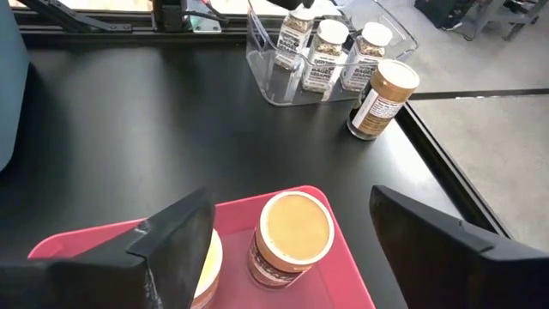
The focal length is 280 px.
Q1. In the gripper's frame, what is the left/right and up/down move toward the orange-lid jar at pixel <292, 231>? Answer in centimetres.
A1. Move the gripper 0.3 centimetres to the right and 7.4 centimetres down.

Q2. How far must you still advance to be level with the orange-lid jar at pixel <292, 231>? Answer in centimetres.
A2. 8.0 centimetres more.

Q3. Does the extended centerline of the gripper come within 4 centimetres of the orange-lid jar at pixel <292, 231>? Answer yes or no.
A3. no

